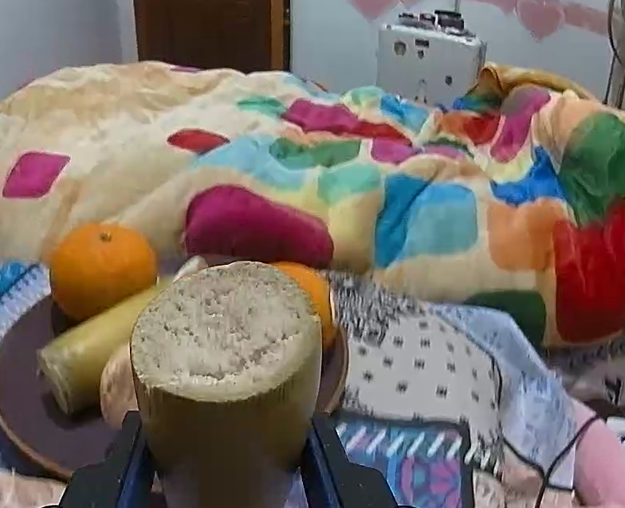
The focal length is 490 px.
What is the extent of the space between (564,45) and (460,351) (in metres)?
1.993

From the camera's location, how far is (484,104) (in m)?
1.050

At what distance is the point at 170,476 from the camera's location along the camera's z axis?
0.093m

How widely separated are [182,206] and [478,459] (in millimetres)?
381

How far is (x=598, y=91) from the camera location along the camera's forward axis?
1798 millimetres

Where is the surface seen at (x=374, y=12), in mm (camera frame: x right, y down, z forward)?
(286, -985, 1844)

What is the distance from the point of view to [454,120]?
100.7 cm

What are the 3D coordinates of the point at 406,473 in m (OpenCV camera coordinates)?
(0.046, 0.099, 0.209)

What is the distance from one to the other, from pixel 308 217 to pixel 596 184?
0.387 m

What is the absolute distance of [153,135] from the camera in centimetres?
64.4

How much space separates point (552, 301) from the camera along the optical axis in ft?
1.588

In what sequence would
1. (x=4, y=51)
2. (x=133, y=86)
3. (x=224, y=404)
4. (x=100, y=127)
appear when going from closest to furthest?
(x=224, y=404)
(x=100, y=127)
(x=133, y=86)
(x=4, y=51)

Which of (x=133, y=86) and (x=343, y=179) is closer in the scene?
(x=343, y=179)

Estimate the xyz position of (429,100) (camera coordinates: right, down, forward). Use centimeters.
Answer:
(41.6, -53.0, 162.8)

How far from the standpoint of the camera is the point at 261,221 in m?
0.475

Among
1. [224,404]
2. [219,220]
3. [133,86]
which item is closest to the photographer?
[224,404]

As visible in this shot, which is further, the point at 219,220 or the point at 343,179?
the point at 343,179

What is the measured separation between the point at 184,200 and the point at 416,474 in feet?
1.234

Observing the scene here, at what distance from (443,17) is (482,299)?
4.823ft

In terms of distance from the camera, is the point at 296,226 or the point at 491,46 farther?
the point at 491,46

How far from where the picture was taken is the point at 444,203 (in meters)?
0.566

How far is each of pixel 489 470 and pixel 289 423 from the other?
177 millimetres

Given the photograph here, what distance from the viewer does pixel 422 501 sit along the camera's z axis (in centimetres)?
19.6
